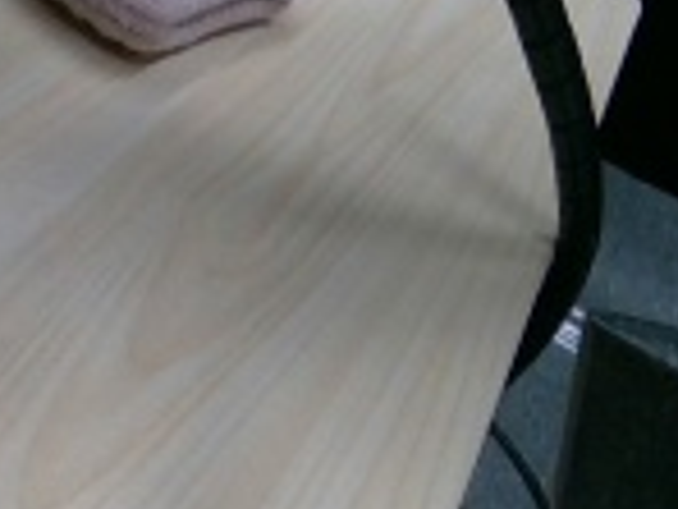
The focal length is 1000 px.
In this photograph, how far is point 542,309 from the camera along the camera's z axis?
0.965 feet

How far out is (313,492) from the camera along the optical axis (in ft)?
0.635

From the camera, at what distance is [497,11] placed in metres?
0.401

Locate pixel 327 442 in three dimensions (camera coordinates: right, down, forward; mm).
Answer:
(-3, 38, 205)

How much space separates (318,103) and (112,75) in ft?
0.210

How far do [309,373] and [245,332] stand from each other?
16mm

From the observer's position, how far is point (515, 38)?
38.8 cm

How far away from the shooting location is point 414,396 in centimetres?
22.6

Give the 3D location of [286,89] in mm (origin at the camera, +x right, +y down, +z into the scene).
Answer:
(-16, -48, 298)

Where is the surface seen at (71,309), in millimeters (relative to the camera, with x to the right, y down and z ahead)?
(-55, 11, 199)

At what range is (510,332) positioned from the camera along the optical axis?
0.258m

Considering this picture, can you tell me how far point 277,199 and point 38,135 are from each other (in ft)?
0.204

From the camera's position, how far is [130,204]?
9.09 inches

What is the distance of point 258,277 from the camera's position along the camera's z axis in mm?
232

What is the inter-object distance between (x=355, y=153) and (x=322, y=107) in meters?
0.021

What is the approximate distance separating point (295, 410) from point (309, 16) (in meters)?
0.171

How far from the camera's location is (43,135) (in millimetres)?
235

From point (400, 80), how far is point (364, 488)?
164 millimetres
